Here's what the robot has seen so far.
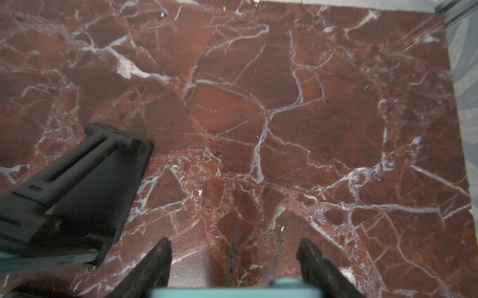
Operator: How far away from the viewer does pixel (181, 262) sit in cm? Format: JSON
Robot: {"estimate_cm": 18.2}
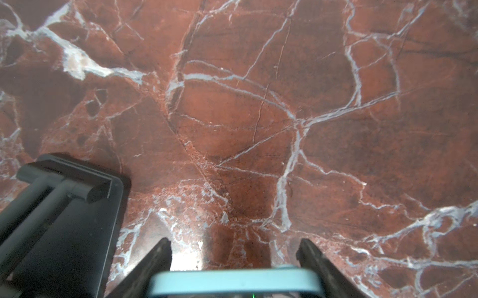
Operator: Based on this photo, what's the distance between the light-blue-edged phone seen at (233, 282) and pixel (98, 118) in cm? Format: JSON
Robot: {"estimate_cm": 14.6}
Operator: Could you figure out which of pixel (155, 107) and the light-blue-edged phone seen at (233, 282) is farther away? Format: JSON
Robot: {"estimate": "pixel (155, 107)"}
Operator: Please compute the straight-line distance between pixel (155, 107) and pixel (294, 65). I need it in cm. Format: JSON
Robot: {"estimate_cm": 11.2}
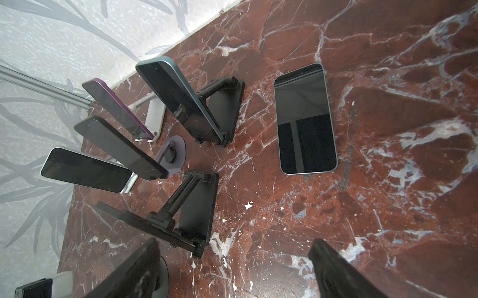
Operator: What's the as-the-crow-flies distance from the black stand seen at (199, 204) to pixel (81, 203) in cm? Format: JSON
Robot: {"estimate_cm": 51.6}
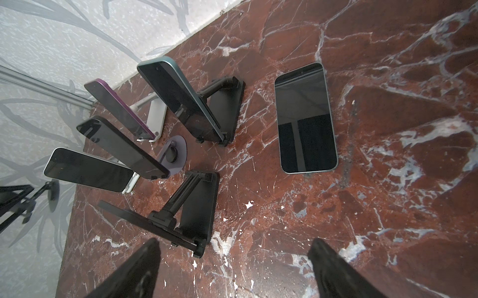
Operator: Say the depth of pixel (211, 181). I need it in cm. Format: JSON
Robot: {"estimate_cm": 30.0}
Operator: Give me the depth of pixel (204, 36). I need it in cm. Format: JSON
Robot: {"estimate_cm": 40.5}
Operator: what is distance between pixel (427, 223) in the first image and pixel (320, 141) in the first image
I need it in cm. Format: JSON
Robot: {"estimate_cm": 16.0}
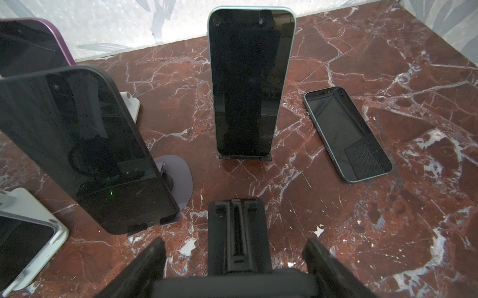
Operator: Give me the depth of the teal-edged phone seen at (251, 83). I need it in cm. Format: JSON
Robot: {"estimate_cm": 16.3}
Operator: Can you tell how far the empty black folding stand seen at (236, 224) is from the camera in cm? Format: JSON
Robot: {"estimate_cm": 16.7}
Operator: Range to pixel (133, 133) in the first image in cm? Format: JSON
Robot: {"estimate_cm": 19.6}
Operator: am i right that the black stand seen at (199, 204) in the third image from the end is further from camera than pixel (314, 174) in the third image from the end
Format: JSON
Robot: {"estimate": true}
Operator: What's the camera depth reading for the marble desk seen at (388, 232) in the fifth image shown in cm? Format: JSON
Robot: {"estimate_cm": 20.1}
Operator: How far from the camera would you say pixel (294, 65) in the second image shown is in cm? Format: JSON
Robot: {"estimate_cm": 12.8}
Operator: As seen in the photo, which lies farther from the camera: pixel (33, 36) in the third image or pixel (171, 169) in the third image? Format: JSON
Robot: {"estimate": "pixel (33, 36) in the third image"}
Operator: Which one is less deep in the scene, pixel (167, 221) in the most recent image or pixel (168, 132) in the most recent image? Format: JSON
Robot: {"estimate": "pixel (167, 221) in the most recent image"}
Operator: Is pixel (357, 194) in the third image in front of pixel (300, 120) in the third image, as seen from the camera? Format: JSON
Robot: {"estimate": true}
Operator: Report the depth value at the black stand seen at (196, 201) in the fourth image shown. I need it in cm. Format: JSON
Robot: {"estimate_cm": 30.9}
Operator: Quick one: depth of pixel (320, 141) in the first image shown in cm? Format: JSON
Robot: {"estimate_cm": 21.0}
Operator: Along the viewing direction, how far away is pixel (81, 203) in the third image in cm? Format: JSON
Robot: {"estimate_cm": 55.9}
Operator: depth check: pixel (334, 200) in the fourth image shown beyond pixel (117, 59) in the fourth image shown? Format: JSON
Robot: {"estimate": false}
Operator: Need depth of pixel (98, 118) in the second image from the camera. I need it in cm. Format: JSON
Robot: {"estimate_cm": 13.3}
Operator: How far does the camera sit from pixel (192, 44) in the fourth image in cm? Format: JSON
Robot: {"estimate_cm": 42.3}
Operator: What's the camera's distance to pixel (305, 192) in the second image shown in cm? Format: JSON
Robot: {"estimate_cm": 13.4}
